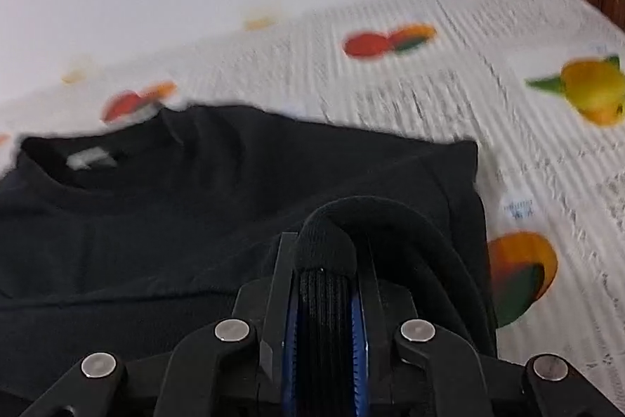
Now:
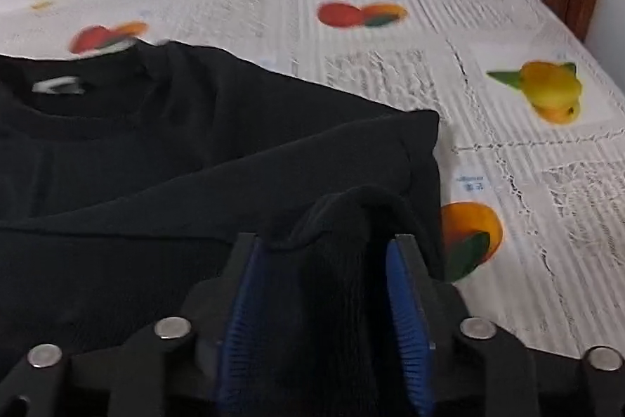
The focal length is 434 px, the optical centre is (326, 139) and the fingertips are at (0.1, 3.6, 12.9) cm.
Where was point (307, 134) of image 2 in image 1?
[339, 182]
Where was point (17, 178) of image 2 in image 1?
[60, 254]
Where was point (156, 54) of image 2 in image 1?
[180, 119]
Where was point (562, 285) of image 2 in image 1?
out of view
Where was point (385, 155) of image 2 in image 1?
[420, 195]
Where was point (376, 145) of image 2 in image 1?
[409, 186]
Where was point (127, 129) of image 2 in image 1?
[160, 196]
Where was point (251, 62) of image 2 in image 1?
[277, 112]
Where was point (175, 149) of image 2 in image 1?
[208, 211]
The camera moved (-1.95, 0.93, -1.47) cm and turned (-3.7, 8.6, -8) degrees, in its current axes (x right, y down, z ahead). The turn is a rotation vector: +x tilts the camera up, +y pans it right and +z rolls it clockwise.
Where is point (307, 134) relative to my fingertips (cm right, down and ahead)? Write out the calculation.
Match in image 1: (339, 182)
Lens distortion: small
With the camera's turn undone = (339, 182) rotated by (3.7, -8.6, 8) degrees = (270, 151)
Disparity in x = 270 - 307 = -37 px
Pixels from centre = 270 - 326 = -56 px
Depth = (focal length * move right - pixels from centre * move ahead) / disparity = (434 * (-1.95) - (-56) * (-1.47)) / (-37) = (-846.3 - 82.32) / (-37) = -928.62 / (-37) = 25.1 cm
Right of the camera = (x - centre x) * depth / focal length = (307 - 326) * 25.1 / 434 = -1.1 cm
Down from the camera = (y - centre y) * depth / focal length = (134 - 139) * 25.1 / 434 = -0.3 cm
From the fingertips = (right, down, depth) - fingertips = (-1.1, -0.3, 25.1) - (0.1, 3.6, 12.9) = (-1.2, -3.9, 12.2) cm
Would the fingertips close on that exact spot? no
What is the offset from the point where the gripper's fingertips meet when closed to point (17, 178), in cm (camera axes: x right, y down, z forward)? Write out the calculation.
Match in image 1: (60, 254)
Lens distortion: too large to triangulate
Depth by eye ~ 22.9 cm
Right of the camera ~ -20.1 cm
Down from the camera ~ 2.5 cm
From the fingertips = (right, down, depth) - fingertips = (-20.1, 2.5, 22.9) - (0.1, 3.6, 12.9) = (-20.2, -1.1, 10.0) cm
Would the fingertips close on that exact spot? no
